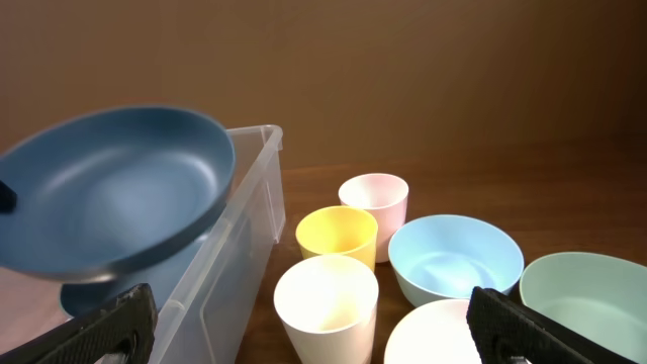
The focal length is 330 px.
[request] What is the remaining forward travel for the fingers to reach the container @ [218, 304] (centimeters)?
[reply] Approximately 11cm.
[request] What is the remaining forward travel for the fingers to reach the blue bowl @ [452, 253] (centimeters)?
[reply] Approximately 23cm.
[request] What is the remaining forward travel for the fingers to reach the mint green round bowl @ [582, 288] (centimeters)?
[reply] Approximately 15cm.
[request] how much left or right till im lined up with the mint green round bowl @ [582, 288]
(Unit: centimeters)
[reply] Right 23cm.
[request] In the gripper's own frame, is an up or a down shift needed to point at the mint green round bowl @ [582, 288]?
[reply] Down.
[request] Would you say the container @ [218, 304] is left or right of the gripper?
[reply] Left.
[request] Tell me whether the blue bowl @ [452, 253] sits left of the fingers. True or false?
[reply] False.
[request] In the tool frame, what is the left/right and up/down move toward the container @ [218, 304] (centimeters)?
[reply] Left 7cm, down 11cm.
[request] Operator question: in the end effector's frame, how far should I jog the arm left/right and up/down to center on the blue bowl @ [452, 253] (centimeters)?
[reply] Right 14cm, down 15cm.
